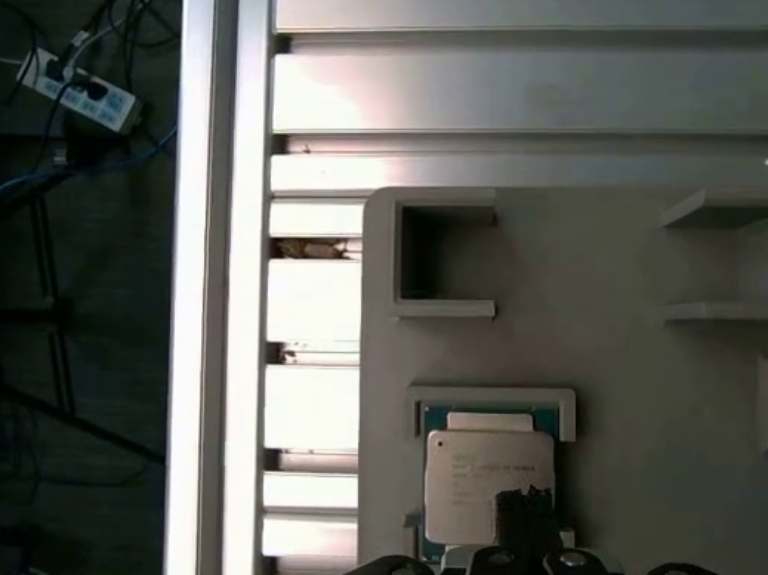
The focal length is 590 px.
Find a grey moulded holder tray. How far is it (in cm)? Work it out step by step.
Location: (759, 232)
Edges: (737, 190), (741, 318)
Size in pixels = √((741 - 737)² + (318 - 190)²) = 128 px
Physical size ≈ 3.8 cm
Depth = focal length · physical size / size in pixels = 590 · 3.8 / 128 = 17.5 cm
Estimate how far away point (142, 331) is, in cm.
107.3
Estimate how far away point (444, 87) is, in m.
0.22
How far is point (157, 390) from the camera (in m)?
1.07
